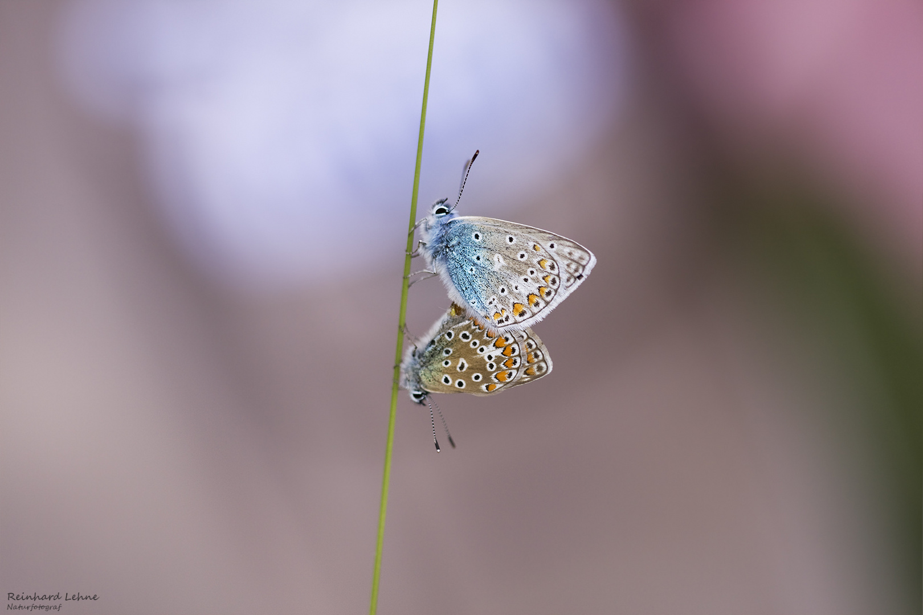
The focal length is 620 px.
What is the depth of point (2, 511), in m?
0.088
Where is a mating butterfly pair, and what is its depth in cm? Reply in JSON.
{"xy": [489, 302], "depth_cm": 6.4}
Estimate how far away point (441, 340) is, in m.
0.062
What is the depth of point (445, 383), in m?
0.062
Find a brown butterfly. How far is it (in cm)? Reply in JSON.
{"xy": [471, 359], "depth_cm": 6.2}
